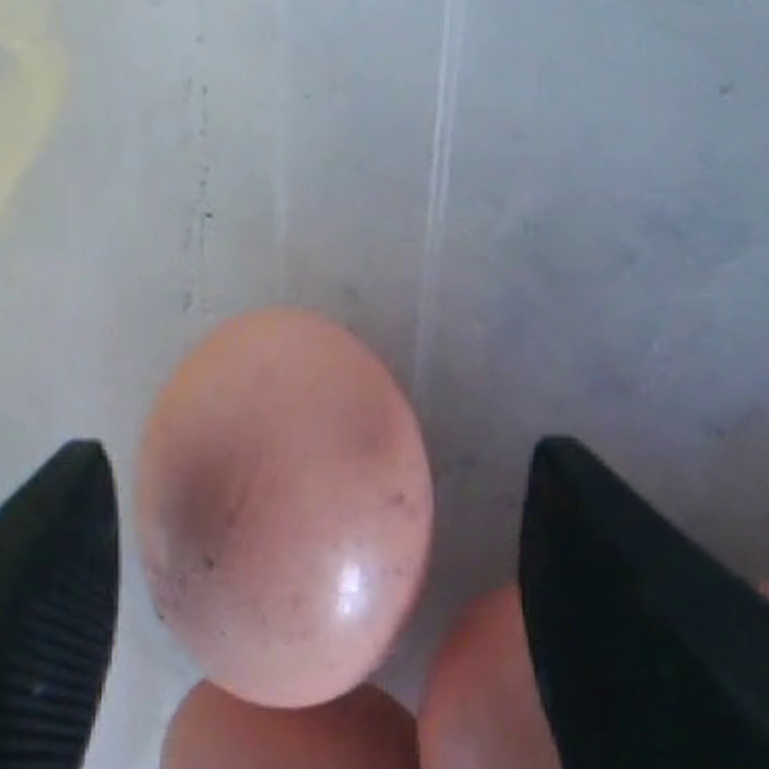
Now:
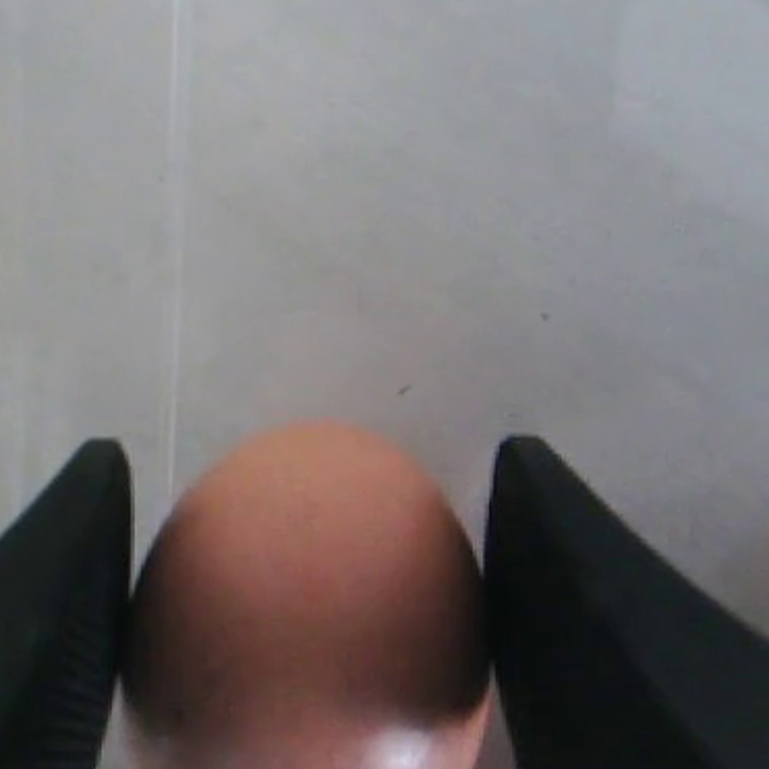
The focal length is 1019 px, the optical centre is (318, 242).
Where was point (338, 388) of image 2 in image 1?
[645, 92]
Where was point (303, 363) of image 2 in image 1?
[605, 64]
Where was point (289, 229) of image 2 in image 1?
out of view
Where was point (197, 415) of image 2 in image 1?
[478, 126]
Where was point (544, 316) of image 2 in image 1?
out of view
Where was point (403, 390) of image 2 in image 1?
[723, 93]
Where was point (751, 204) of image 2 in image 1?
out of view
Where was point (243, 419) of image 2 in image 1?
[530, 130]
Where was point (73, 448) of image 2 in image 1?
[340, 164]
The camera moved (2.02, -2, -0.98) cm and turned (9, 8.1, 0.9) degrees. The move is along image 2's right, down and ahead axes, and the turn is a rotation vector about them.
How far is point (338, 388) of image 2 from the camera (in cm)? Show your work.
Same point in image 1: (645, 92)
Lens distortion: small
Without the rotation = (645, 92) rotated by (-9, -8.1, -0.9) degrees = (488, 252)
Shift in x = 488 - 338 = 150 px
Pixels from centre = 488 - 318 = 170 px
Depth = (focal length * move right - pixels from centre * move ahead) / shift = (1019 * 2.02 - 170 * (-0.98)) / 150 = (2058.38 - (-166.6)) / 150 = 2224.98 / 150 = 14.8 cm
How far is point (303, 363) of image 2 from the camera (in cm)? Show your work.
Same point in image 1: (605, 64)
Lens distortion: small
Without the rotation = (605, 64) rotated by (-9, -8.1, -0.9) degrees = (450, 226)
Shift in x = 450 - 303 = 147 px
Pixels from centre = 450 - 318 = 132 px
Depth = (focal length * move right - pixels from centre * move ahead) / shift = (1019 * 2.02 - 132 * (-0.98)) / 147 = (2058.38 - (-129.36)) / 147 = 2187.74 / 147 = 14.9 cm
